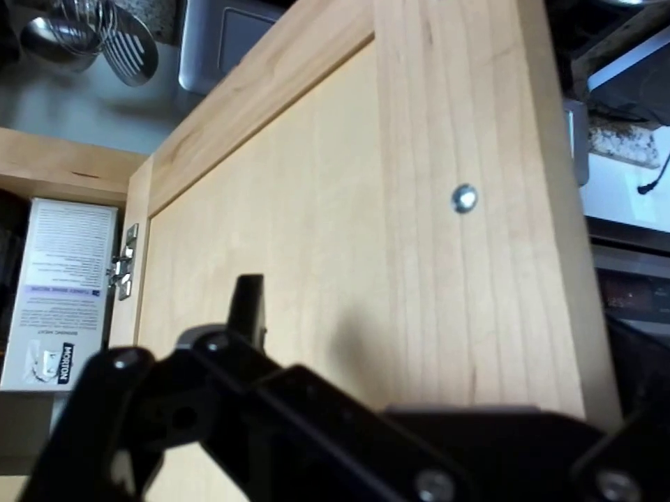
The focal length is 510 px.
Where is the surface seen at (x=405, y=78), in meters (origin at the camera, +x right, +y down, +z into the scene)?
(0.021, -0.051, 0.153)

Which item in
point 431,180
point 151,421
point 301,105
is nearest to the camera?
point 151,421

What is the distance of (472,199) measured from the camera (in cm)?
12.5

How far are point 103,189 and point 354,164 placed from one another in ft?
1.064

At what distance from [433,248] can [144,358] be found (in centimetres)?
7.4

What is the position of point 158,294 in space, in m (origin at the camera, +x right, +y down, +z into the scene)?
(-0.108, 0.027, 0.306)

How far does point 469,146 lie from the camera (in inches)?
5.08

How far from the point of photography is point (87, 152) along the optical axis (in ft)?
1.383

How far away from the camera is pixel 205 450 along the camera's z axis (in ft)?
0.374

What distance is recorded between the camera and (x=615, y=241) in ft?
2.013

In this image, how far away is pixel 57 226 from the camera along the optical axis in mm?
427

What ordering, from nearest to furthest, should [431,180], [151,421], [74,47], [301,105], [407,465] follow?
[407,465], [151,421], [431,180], [301,105], [74,47]

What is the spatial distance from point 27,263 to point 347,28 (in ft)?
1.164

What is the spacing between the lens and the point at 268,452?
3.85 inches

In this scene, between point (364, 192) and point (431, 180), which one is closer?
point (431, 180)

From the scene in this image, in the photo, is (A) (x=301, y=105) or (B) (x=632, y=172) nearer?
(A) (x=301, y=105)

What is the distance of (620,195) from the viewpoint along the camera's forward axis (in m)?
1.583

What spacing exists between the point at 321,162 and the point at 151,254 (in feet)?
0.612

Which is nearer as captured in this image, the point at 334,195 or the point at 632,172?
the point at 334,195

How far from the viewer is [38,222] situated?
1.385ft

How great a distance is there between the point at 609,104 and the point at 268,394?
1.470 meters

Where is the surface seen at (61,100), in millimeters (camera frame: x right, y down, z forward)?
(-399, -219, 728)

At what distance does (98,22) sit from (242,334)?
0.662 metres
